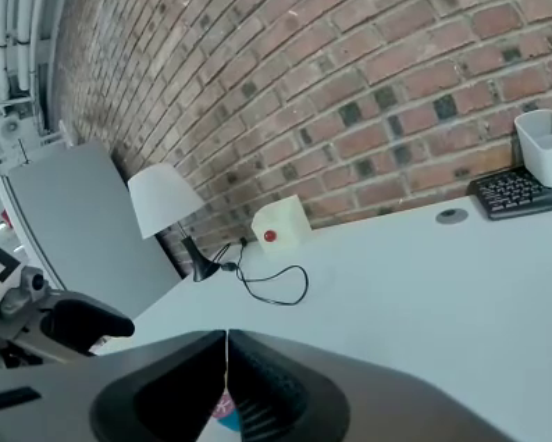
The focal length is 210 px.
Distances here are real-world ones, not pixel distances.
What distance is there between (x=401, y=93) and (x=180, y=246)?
3.417ft

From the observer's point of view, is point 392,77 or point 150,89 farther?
point 150,89

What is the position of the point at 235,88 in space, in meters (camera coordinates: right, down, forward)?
(-0.093, -0.351, 0.495)

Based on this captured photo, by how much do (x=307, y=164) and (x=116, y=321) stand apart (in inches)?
19.65

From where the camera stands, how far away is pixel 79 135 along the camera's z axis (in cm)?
106.5

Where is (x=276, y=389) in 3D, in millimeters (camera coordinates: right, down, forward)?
(3, 59, 62)

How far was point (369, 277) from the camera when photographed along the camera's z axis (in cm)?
31.4

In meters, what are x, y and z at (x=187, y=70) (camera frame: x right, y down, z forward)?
(-0.246, -0.462, 0.518)

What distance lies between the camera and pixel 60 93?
0.968m

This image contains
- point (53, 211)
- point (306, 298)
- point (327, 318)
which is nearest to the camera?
point (327, 318)

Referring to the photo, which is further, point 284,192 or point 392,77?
point 284,192

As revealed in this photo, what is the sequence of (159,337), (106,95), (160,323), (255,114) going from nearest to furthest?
(159,337) < (160,323) < (255,114) < (106,95)

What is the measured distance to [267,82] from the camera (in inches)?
18.04

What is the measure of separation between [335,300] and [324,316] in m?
0.031

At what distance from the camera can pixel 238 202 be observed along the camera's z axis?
0.680m

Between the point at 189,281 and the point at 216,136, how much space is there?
471mm

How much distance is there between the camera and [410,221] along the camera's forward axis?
0.396m

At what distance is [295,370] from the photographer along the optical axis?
6.3 cm

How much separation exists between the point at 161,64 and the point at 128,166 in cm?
59.3

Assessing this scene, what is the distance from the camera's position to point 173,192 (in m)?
0.508

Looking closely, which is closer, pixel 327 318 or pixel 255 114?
pixel 327 318

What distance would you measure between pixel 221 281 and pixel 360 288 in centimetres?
35.8

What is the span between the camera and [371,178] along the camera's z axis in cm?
46.6
